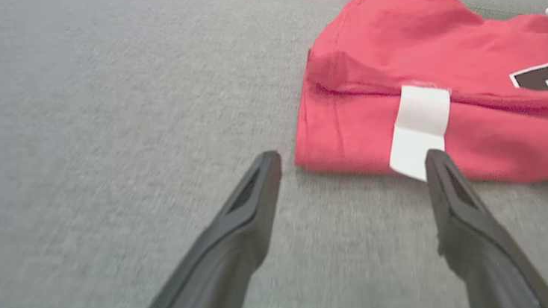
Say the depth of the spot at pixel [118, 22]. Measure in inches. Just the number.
11.8
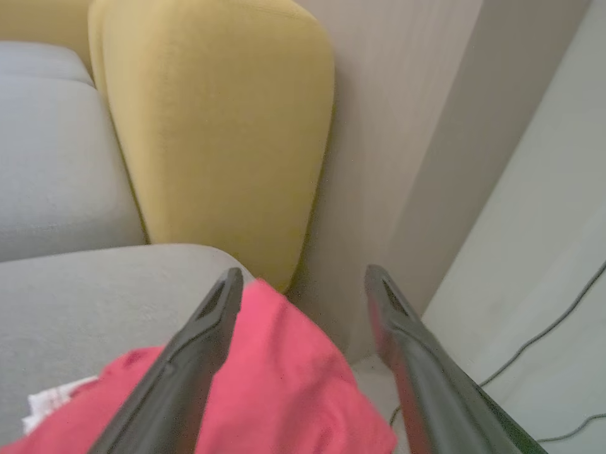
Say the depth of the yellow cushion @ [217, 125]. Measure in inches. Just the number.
18.1
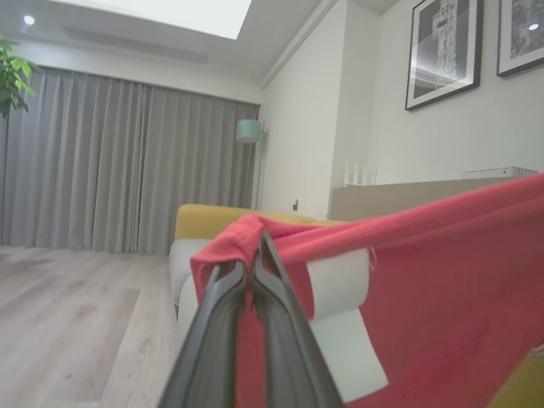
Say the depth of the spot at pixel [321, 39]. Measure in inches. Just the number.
88.6
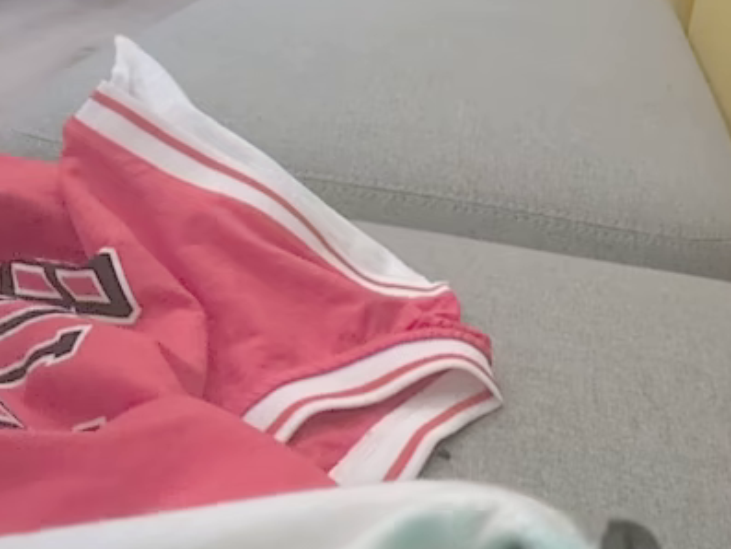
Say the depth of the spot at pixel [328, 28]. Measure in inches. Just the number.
33.7
